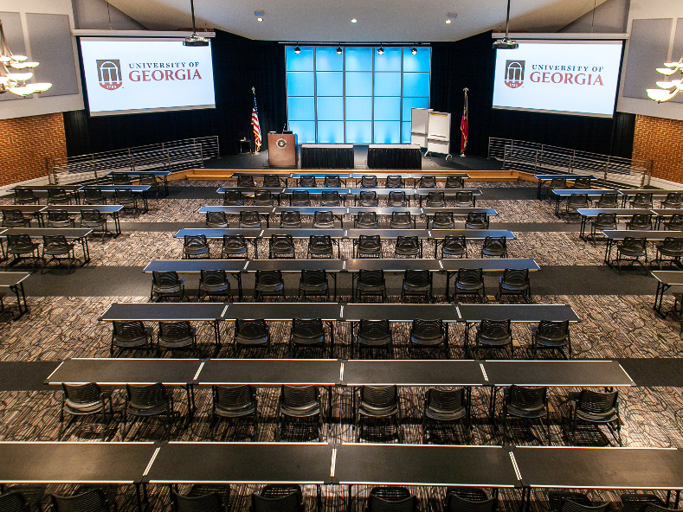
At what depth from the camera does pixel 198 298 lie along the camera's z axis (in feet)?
35.6

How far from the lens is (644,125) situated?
18792 mm

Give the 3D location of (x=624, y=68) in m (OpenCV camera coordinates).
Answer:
(9.48, -6.28, 18.79)

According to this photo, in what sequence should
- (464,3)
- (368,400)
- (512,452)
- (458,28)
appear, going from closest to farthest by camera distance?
(512,452) < (368,400) < (464,3) < (458,28)

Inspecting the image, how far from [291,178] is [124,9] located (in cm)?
838

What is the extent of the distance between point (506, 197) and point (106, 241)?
1185 centimetres

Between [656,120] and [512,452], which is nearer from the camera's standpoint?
[512,452]

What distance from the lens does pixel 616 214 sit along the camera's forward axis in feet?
44.8

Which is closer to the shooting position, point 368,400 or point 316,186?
point 368,400

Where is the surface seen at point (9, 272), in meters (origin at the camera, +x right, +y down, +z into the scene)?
(-5.89, 0.30, 10.09)

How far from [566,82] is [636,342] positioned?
43.6ft

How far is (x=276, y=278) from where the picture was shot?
10370 mm

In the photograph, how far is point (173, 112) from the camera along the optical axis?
21768 mm

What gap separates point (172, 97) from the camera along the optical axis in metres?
21.0

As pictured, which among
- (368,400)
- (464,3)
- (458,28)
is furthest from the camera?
(458,28)

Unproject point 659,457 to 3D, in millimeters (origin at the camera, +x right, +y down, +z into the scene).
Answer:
(3250, 2068, 5734)

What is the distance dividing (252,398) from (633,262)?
9.61m

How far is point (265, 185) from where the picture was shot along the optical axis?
16754 mm

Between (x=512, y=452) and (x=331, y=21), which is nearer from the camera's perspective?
(x=512, y=452)

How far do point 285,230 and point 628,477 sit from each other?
8.18 meters

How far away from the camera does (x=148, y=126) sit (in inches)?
835

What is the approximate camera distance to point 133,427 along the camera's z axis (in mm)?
7533

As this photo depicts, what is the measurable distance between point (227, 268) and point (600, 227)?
351 inches
